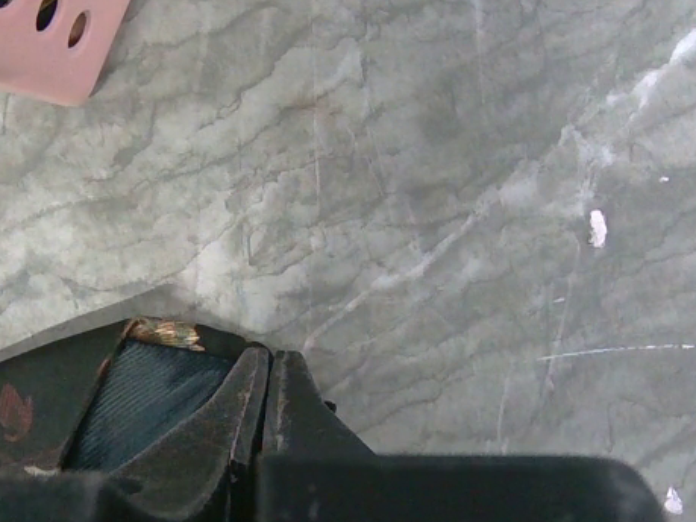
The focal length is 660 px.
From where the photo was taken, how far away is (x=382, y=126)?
0.149 meters

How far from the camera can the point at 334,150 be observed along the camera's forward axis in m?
0.149

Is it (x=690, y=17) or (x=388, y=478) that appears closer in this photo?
(x=388, y=478)

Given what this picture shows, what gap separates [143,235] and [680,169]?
122 millimetres

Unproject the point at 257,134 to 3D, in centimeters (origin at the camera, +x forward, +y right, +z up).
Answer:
(14.9, -2.1, 2.9)

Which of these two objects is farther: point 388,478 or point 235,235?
point 235,235

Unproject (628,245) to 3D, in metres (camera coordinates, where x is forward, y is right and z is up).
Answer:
(0.152, 0.063, 0.003)

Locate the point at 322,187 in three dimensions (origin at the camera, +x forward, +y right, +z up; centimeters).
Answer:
(15.0, -0.6, 1.7)

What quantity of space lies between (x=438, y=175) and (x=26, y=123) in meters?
0.095

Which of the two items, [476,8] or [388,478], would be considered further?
[476,8]

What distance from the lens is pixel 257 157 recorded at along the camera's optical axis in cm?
14.9

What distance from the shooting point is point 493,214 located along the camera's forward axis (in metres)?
0.151

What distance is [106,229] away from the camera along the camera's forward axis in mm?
150

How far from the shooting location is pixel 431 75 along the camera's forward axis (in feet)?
0.488

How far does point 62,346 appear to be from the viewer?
15.0 centimetres

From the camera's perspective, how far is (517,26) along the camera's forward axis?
0.148 meters

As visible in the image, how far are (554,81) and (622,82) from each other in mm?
15

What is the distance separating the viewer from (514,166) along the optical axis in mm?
151

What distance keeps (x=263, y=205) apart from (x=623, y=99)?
3.27 inches

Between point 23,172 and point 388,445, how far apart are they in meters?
0.107

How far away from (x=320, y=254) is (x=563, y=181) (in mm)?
57
